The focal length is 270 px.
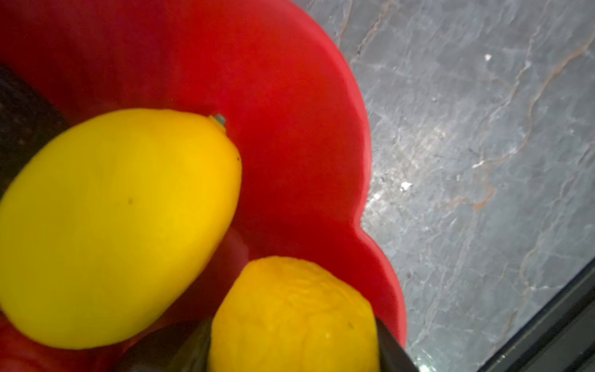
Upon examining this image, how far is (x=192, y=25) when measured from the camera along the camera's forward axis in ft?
0.270

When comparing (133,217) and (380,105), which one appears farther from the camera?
(380,105)

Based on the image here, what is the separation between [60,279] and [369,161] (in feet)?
0.302

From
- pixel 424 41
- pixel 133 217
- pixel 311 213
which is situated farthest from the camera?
pixel 424 41

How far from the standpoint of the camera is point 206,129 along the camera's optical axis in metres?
0.090

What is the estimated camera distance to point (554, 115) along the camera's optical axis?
5.58 inches

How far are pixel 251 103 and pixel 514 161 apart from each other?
0.141m

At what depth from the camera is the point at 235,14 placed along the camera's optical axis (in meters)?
0.077

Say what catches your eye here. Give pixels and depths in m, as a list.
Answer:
- smooth yellow lemon [109,223]: 0.071 m
- red scalloped fruit bowl [243,76]: 0.094 m

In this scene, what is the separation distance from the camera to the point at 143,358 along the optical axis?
0.099 metres

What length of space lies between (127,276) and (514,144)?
18.1cm

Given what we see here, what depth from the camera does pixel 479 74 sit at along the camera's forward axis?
134mm

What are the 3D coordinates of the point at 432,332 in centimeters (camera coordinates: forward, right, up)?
(16.2, 7.9, -7.9)

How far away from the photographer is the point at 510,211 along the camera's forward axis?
0.151m

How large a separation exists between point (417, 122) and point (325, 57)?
79 millimetres

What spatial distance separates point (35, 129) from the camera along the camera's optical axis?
0.090 meters

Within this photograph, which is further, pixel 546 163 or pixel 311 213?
pixel 546 163

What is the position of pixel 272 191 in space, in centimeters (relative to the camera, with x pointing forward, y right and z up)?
(11.8, -1.1, -0.2)
